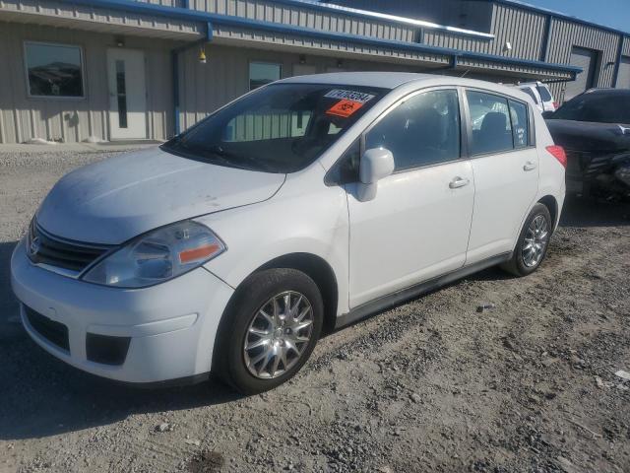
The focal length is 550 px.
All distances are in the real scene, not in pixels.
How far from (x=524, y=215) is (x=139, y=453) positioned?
11.7 ft

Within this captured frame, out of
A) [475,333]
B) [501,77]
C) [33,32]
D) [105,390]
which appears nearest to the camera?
[105,390]

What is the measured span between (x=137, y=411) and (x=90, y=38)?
11.7 meters

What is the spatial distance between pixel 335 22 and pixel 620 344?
13.7m

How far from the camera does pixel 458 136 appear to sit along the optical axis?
3.99 meters

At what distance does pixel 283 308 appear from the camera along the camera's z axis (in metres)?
2.98

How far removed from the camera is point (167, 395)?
301 cm

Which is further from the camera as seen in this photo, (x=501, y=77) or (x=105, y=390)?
(x=501, y=77)

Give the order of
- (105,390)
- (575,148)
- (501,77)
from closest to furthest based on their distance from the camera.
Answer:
(105,390), (575,148), (501,77)

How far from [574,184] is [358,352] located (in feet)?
16.6

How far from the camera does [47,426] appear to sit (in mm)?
2703

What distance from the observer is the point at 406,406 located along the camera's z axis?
2986 millimetres

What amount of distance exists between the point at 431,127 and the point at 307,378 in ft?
6.28

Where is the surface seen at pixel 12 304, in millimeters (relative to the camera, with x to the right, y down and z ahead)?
(-2152, 486, 3883)

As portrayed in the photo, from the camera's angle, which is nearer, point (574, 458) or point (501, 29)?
point (574, 458)

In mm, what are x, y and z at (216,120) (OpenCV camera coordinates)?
(-746, -872, 4117)

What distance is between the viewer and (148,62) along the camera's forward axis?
13406 mm

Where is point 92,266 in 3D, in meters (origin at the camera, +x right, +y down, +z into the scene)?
(-1.05, 0.14, 2.57)

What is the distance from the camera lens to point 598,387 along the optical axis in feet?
10.7

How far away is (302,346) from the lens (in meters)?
3.15

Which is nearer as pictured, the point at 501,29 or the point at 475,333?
the point at 475,333

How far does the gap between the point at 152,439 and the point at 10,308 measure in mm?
1842

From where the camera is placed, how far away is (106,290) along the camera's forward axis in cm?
251
